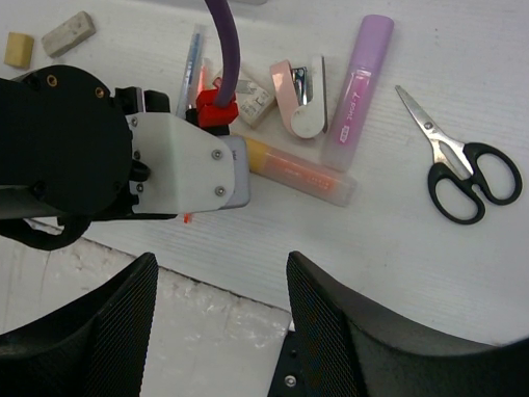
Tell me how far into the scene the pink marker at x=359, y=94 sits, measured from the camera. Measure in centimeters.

30.6cm

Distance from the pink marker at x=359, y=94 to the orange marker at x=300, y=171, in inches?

2.8in

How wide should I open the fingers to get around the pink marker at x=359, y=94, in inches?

0.9in

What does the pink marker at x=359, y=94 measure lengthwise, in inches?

4.6in

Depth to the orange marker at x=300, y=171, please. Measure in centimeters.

32.1cm

